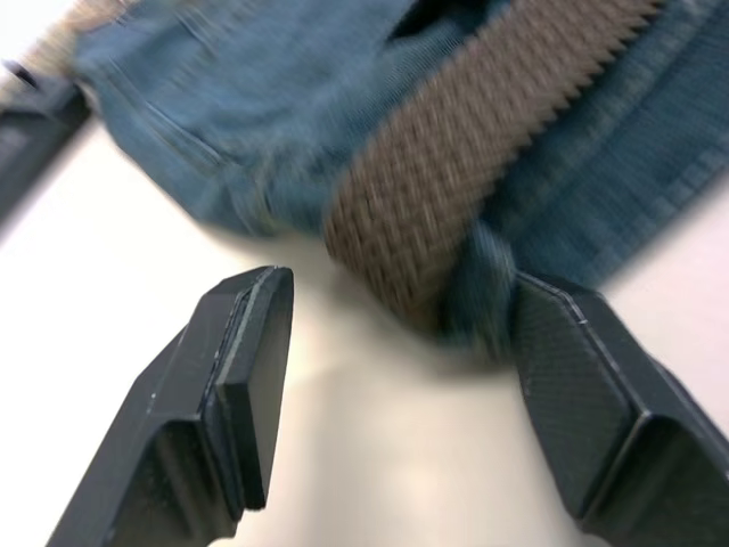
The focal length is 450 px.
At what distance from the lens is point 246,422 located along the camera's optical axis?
0.197 feet

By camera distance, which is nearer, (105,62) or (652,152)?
(652,152)

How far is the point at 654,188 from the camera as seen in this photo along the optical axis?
92 millimetres

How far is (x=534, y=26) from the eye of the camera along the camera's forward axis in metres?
0.089

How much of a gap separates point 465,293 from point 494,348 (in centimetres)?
1.2

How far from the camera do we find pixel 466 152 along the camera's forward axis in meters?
0.085

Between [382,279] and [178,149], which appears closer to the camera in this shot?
[382,279]

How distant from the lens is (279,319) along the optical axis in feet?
0.260

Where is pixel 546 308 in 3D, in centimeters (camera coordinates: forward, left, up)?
(7.3, -3.0, -0.6)

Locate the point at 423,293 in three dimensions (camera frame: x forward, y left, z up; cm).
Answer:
(8.1, -1.1, -0.4)

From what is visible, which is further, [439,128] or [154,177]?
[154,177]

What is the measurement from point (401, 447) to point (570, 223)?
6.2 centimetres

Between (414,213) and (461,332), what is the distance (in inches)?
0.95

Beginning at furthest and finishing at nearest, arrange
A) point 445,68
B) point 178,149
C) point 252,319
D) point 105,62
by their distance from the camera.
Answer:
point 105,62, point 178,149, point 445,68, point 252,319

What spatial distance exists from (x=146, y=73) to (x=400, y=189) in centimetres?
26.2

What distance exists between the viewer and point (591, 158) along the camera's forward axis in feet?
0.316

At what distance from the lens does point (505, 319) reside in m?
0.082

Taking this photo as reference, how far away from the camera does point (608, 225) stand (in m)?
0.093

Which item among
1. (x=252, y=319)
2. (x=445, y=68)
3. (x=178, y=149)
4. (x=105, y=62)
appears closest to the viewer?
(x=252, y=319)

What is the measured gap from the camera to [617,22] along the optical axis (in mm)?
90

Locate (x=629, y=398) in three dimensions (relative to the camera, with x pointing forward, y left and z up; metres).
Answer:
(0.057, -0.034, -0.016)

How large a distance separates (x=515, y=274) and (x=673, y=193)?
4.1 centimetres

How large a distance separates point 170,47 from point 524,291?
0.293 meters
